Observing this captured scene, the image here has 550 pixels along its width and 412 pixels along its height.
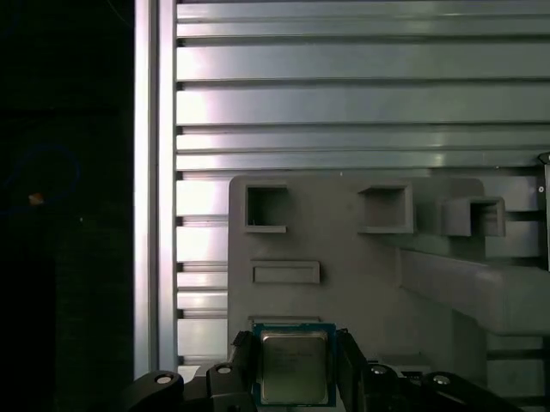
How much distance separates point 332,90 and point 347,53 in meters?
0.036

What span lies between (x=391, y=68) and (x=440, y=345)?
0.798ft

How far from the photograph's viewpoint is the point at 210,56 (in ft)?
0.985

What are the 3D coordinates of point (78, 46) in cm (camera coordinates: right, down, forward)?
(-68.3, -56.8, 116.6)

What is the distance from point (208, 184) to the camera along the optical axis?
11.64 inches

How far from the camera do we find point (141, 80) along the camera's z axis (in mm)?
299

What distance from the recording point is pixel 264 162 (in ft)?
0.974

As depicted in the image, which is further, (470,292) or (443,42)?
(443,42)

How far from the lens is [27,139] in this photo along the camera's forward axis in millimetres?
1160

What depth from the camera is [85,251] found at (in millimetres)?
1146

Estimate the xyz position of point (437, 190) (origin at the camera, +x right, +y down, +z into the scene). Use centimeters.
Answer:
(13.9, -1.7, 28.9)

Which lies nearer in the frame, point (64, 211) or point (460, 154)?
point (460, 154)

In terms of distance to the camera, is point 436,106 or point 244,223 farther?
point 436,106

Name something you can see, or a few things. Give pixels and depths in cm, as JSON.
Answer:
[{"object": "cpu", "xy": [294, 368], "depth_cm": 14.2}, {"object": "grey fixture plate", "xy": [344, 293], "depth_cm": 28.5}]

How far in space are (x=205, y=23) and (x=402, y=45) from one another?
177 millimetres

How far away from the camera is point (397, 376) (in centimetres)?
10.6

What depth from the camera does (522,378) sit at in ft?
0.953

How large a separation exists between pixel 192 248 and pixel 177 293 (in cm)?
4.1
